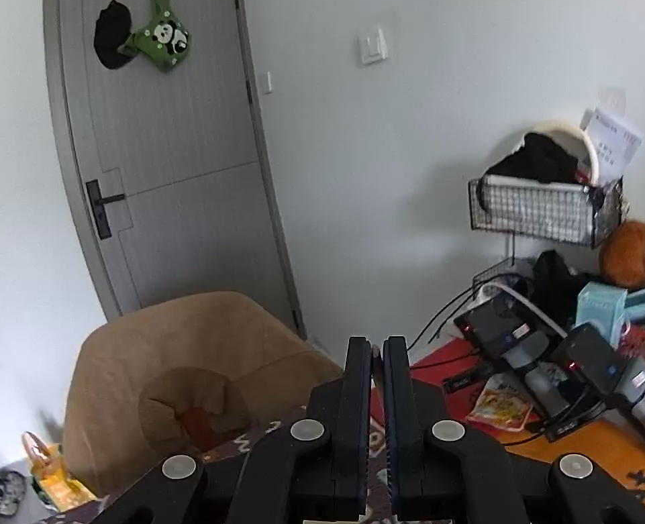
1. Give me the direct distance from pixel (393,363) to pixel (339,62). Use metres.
The distance is about 1.234m.
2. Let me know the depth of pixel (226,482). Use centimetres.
Estimated at 6.7cm.
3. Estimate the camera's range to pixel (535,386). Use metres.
The depth is 0.501m.
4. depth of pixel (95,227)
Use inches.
Pixel (95,227) sits about 58.4in away.
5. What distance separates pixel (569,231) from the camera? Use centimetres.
It's 57.2cm away.
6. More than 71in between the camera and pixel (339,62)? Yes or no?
no
